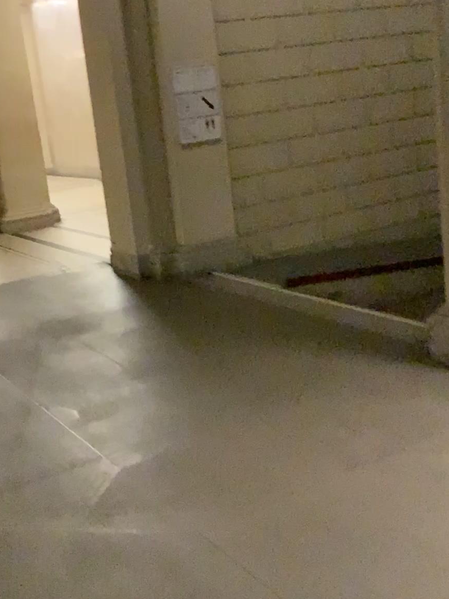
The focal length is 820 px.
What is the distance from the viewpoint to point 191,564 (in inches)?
115

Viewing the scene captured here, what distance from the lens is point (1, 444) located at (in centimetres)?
410

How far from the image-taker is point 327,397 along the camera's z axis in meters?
4.29

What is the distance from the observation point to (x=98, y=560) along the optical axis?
3000mm

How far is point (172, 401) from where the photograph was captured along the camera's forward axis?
443cm

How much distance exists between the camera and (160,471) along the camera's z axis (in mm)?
3655

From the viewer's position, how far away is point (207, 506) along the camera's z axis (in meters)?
3.31

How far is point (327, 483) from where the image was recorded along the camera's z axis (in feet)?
11.2

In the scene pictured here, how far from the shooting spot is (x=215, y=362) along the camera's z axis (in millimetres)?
4941
